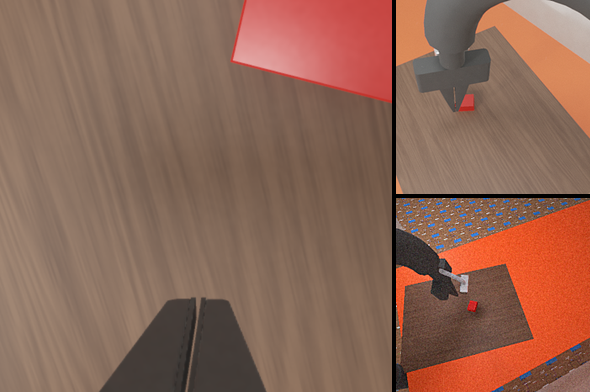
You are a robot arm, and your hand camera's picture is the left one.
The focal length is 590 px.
range the block near (335, 38) to the surface at (171, 115) = 56 millimetres
the block near (335, 38) or the surface at (94, 315) in front = the block near (335, 38)
the surface at (145, 76) distance to camera = 176 millimetres
the surface at (136, 89) distance to camera = 178 millimetres
dist the surface at (8, 225) to the surface at (145, 76) = 68 millimetres
sensor-to-surface at (171, 115) distance = 178 millimetres
